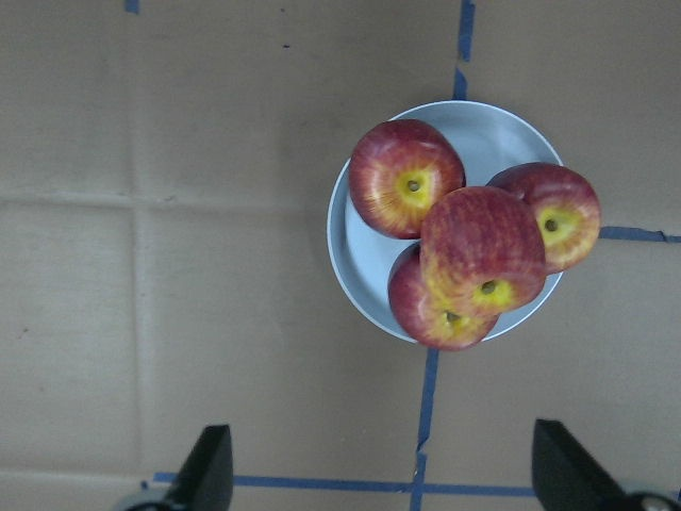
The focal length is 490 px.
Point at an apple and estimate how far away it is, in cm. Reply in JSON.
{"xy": [405, 165], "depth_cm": 30.0}
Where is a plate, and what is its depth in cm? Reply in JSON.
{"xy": [493, 141], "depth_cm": 36.3}
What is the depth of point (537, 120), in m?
0.366
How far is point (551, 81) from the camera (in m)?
0.360
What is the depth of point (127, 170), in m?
0.365
